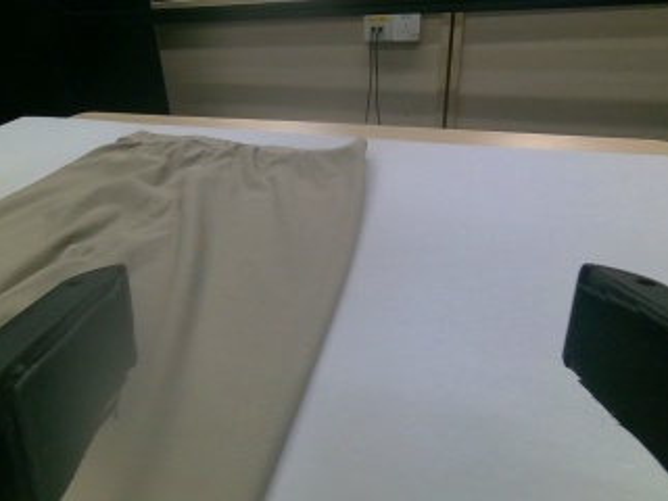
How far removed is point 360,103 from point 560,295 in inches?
54.86

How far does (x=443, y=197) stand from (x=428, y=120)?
4.133ft

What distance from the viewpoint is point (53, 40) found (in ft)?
3.388

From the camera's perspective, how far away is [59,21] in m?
1.035

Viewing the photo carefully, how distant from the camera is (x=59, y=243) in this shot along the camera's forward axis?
11.93 inches

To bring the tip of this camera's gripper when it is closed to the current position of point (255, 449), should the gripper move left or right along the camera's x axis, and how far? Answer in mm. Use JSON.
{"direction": "left", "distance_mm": 32}

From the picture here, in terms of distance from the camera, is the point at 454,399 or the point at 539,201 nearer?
the point at 454,399

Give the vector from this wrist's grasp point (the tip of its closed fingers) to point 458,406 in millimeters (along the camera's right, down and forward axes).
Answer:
(48, 54, 73)

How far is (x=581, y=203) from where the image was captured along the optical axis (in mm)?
320

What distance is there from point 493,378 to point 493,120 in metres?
1.413

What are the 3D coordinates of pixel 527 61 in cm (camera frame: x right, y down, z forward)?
(55.4, -54.4, 133.6)

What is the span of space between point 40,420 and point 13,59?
1.215m

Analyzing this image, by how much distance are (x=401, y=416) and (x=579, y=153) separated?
31.7 cm

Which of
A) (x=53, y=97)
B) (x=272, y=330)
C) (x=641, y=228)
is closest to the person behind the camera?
(x=272, y=330)

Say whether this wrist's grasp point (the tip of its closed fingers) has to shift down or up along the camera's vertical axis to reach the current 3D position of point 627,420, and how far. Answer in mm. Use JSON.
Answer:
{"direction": "down", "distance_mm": 20}

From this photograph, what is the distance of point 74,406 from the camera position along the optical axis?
0.220 ft

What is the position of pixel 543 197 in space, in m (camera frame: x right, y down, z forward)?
(0.148, -0.038, 0.331)

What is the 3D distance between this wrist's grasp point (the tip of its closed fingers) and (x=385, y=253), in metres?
0.168

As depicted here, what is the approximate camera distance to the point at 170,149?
430 millimetres

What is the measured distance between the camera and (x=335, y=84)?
1.519 metres

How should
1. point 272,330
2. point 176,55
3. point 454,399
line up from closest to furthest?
point 454,399
point 272,330
point 176,55

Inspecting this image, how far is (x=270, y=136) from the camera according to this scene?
477 mm

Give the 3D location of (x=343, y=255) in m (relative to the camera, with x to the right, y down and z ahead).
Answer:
(0.005, 0.003, 0.277)

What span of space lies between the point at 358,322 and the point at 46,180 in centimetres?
33.8

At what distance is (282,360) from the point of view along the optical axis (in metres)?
0.208

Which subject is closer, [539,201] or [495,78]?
[539,201]

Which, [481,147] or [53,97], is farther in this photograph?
[53,97]
